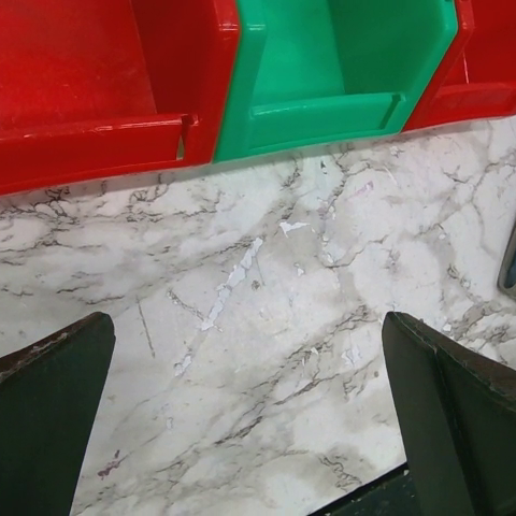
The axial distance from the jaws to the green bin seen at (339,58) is twenty centimetres.
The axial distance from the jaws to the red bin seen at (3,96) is ten centimetres.
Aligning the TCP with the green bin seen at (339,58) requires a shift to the right.
